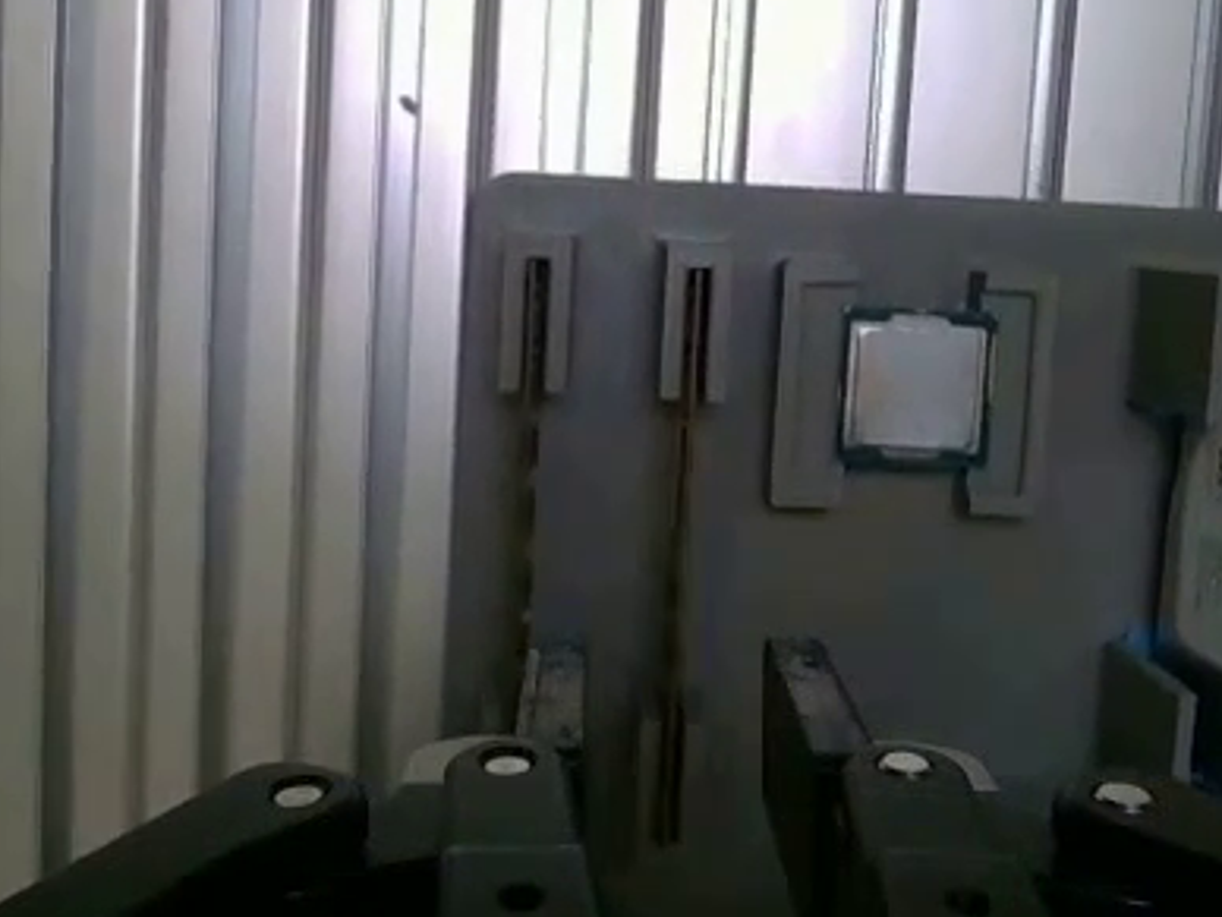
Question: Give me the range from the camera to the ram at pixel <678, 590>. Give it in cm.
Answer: Roughly 30 cm.

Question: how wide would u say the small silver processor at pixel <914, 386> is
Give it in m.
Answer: Roughly 0.03 m.

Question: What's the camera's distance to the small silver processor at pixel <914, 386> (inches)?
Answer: Roughly 11 in.

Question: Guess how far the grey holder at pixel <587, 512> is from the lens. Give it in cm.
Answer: Roughly 30 cm.

